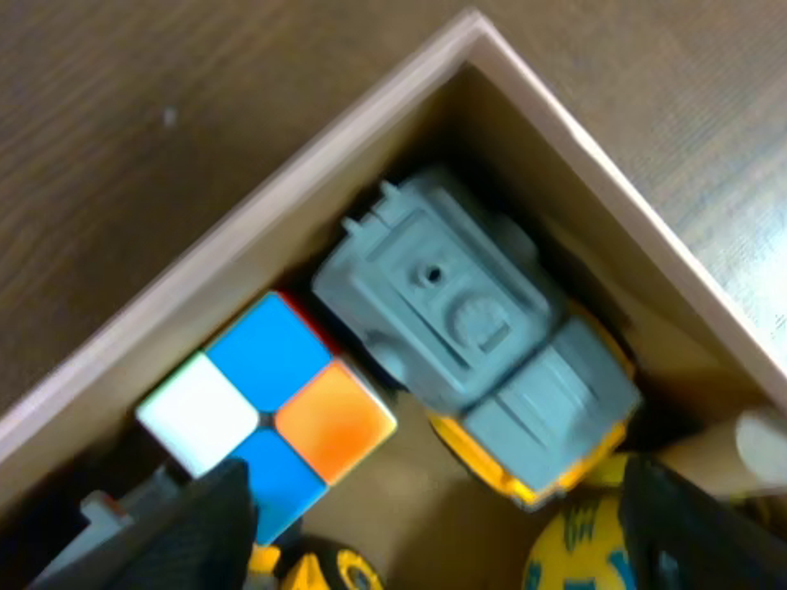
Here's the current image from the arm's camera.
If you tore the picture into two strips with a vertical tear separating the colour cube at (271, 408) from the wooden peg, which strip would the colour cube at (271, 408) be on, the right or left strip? Left
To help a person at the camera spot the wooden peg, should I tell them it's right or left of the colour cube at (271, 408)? Right
